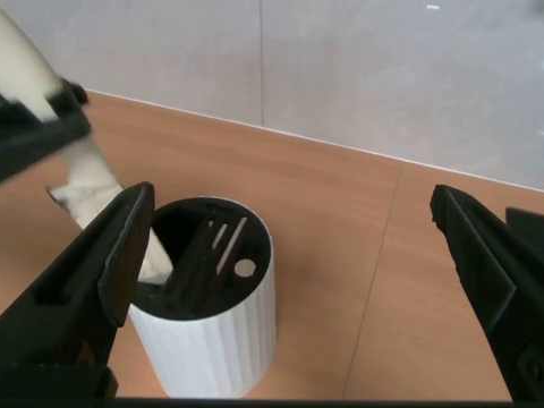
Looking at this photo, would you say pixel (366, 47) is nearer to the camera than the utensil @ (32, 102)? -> No.
